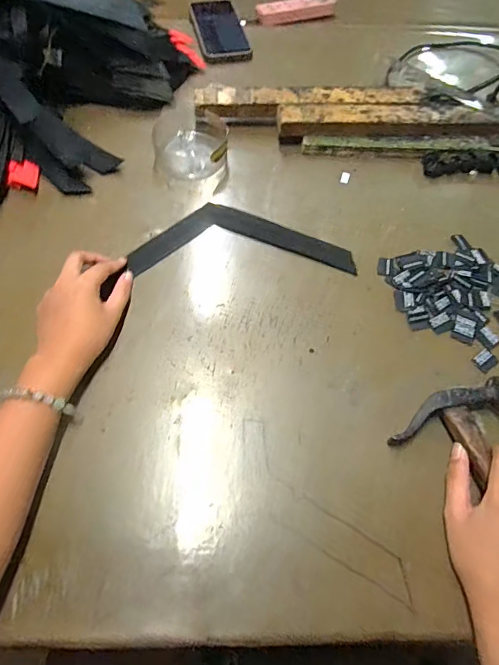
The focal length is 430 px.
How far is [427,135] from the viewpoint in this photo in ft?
1.911

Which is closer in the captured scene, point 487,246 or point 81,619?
point 81,619

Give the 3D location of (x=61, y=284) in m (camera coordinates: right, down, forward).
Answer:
(-0.182, -0.048, 0.411)

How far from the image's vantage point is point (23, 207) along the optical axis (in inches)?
20.38

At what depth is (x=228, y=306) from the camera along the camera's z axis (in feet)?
1.552

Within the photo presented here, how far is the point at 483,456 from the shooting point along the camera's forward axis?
39.2 cm

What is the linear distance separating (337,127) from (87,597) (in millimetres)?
585

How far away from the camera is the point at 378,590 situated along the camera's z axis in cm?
37.2

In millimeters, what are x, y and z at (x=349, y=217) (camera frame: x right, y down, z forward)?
(126, -148, 536)

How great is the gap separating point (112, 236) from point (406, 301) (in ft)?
1.151

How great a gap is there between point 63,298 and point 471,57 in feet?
2.400

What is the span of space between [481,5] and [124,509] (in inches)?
50.30

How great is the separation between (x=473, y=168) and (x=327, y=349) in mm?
358

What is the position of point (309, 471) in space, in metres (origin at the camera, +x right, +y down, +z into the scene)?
(0.054, 0.125, 0.404)

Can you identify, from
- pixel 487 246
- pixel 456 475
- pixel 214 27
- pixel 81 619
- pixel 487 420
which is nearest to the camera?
pixel 81 619

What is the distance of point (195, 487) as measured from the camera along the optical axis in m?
0.396

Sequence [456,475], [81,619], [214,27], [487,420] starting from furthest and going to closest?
[214,27] → [487,420] → [456,475] → [81,619]

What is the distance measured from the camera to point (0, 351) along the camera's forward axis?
44.3cm

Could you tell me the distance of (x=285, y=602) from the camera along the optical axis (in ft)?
1.197

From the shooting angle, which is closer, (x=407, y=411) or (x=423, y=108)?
(x=407, y=411)

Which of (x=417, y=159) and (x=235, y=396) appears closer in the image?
(x=235, y=396)

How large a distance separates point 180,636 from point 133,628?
3.7 cm

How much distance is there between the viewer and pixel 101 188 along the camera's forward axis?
535 millimetres
